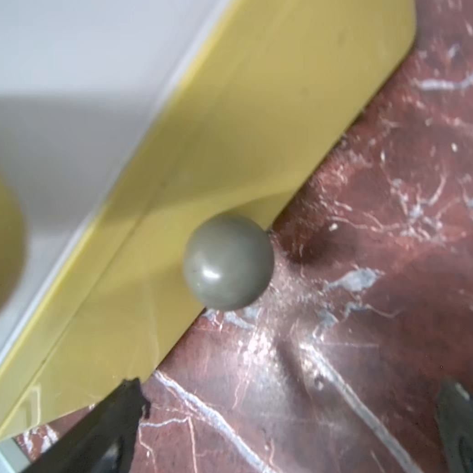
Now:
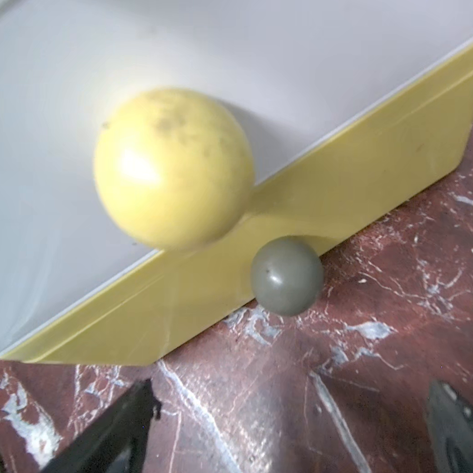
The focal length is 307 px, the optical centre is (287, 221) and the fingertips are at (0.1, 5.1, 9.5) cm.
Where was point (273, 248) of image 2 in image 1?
[199, 238]
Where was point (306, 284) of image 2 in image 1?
[250, 265]
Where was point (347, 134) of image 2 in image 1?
[210, 61]
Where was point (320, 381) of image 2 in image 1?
[314, 352]
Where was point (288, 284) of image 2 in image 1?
[227, 274]
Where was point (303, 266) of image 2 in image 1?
[241, 246]
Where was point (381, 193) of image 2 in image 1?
[318, 117]
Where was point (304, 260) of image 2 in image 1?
[240, 239]
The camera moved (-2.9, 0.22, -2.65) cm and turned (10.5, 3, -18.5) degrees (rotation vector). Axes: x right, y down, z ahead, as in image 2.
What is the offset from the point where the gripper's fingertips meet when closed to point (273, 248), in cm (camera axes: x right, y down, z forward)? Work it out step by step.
In image 1: (199, 238)
Lens distortion: small
With the camera's turn undone = (199, 238) rotated by (-10.5, -3, 18.5) degrees = (170, 262)
Shift in x = 170 − 273 = -103 px
Pixels from centre = 170 − 287 = -117 px
Depth = (focal length × move right − pixels from centre × move ahead) / shift = (307 × (-2.9) − (-117) × (-2.65)) / (-103) = (-890.3 − 310.05) / (-103) = -1200.35 / (-103) = 11.7 cm
Right of the camera = (x − centre x) × depth / focal length = (273 − 287) × 11.7 / 307 = -0.5 cm
Down from the camera = (y − centre y) × depth / focal length = (248 − 221) × 11.7 / 307 = 1.0 cm
From the fingertips = (right, down, depth) − fingertips = (-0.5, 1.0, 11.7) − (0.1, 5.1, 9.5) = (-0.6, -4.1, 2.2) cm
Between the fingers? no
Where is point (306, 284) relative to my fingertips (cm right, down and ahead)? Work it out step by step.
In image 1: (250, 265)
Lens distortion: small
With the camera's turn undone = (250, 265) rotated by (-10.5, -3, 18.5) degrees = (210, 307)
Shift in x = 210 − 306 = -96 px
Pixels from centre = 210 − 287 = -77 px
Depth = (focal length × move right − pixels from centre × move ahead) / shift = (307 × (-2.9) − (-77) × (-2.65)) / (-96) = (-890.3 − 204.05) / (-96) = -1094.35 / (-96) = 11.4 cm
Right of the camera = (x − centre x) × depth / focal length = (306 − 287) × 11.4 / 307 = 0.7 cm
Down from the camera = (y − centre y) × depth / focal length = (284 − 221) × 11.4 / 307 = 2.3 cm
From the fingertips = (right, down, depth) − fingertips = (0.7, 2.3, 11.4) − (0.1, 5.1, 9.5) = (0.6, -2.8, 1.9) cm
Between the fingers? no
